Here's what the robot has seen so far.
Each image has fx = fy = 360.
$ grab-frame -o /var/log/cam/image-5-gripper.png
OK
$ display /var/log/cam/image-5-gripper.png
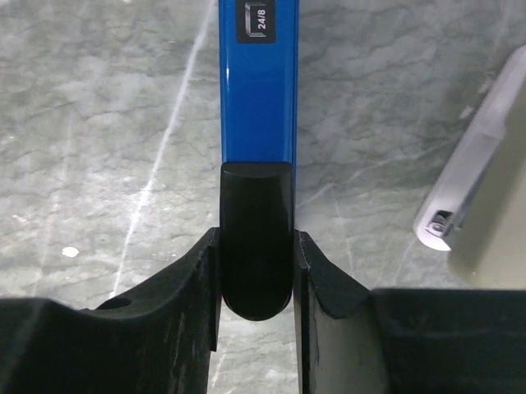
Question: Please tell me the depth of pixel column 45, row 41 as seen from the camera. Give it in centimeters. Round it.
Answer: 15

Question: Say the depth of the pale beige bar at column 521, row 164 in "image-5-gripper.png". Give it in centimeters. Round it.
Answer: 13

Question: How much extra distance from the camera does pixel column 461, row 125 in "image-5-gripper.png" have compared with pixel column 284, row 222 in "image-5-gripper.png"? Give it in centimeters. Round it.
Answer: 4

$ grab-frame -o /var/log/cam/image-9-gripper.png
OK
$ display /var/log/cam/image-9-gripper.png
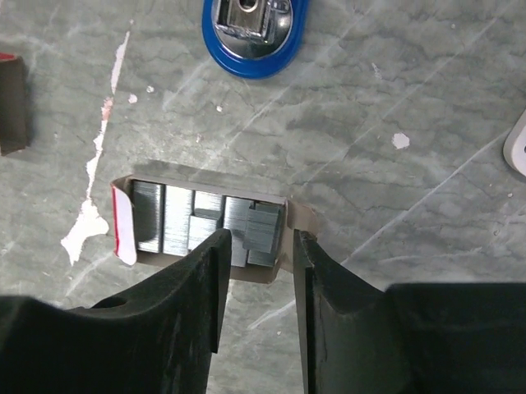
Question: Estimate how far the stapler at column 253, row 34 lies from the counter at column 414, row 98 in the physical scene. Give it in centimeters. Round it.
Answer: 7

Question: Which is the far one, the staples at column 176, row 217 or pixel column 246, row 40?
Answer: staples at column 176, row 217

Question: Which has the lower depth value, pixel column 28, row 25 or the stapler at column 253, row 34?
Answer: stapler at column 253, row 34

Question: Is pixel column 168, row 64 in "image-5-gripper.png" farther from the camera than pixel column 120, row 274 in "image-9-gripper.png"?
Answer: Nope

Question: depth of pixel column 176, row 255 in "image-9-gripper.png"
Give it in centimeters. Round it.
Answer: 17

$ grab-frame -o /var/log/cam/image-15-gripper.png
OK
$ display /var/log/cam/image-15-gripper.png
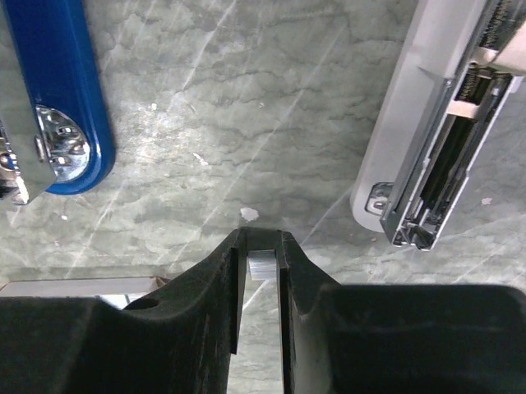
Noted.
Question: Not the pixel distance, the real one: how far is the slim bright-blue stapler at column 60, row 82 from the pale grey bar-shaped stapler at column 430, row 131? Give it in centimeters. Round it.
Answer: 11

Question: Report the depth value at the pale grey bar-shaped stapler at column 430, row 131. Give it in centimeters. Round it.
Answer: 10

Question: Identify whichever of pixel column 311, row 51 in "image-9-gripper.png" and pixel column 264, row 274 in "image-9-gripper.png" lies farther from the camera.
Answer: pixel column 264, row 274 in "image-9-gripper.png"

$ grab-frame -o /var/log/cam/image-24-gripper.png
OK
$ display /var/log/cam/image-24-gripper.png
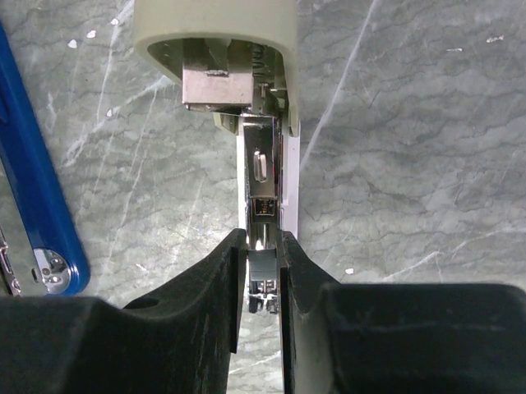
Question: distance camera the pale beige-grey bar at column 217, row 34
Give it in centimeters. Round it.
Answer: 6

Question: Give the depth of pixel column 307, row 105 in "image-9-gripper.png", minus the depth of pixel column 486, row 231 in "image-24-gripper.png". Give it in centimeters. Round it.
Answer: -3

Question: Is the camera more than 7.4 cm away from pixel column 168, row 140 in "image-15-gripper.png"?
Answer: Yep

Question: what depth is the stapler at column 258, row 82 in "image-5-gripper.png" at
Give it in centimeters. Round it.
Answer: 12

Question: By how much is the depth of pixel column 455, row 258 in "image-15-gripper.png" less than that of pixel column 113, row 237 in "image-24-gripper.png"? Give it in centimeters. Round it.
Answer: 4

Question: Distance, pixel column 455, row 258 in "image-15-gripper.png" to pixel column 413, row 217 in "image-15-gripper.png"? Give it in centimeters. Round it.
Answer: 6

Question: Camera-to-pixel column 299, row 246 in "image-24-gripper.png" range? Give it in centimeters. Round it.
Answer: 12

